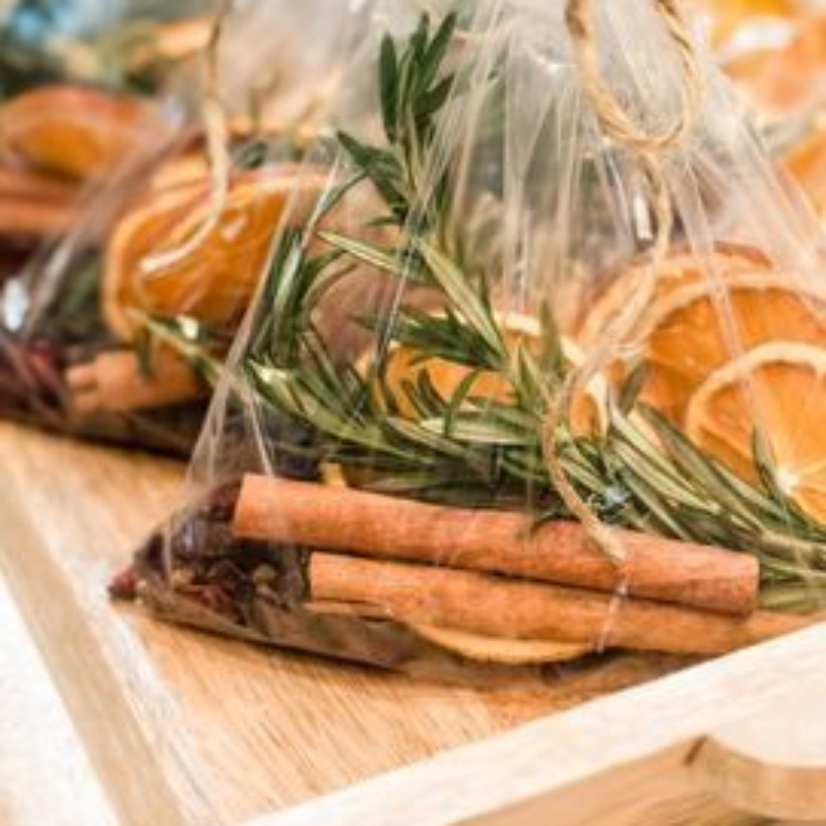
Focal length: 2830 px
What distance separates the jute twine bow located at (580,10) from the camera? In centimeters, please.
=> About 44.7 centimeters
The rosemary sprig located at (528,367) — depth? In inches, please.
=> About 18.8 inches
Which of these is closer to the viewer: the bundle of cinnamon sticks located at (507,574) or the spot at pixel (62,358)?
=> The bundle of cinnamon sticks located at (507,574)
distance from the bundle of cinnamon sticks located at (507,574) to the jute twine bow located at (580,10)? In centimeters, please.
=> About 9.9 centimeters
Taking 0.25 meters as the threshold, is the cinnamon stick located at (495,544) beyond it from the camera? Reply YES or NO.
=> YES
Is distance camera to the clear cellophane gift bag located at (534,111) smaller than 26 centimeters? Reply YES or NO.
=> NO
